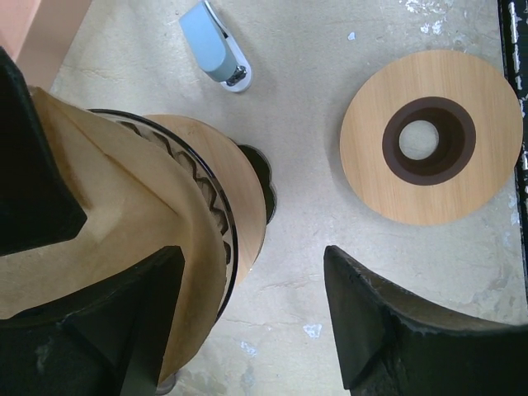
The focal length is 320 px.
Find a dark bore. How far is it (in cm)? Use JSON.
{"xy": [454, 124], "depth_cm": 22.1}
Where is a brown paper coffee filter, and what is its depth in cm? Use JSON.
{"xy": [145, 216], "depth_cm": 14.3}
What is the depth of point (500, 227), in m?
0.251
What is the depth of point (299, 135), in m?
0.261
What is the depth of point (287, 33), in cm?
24.5
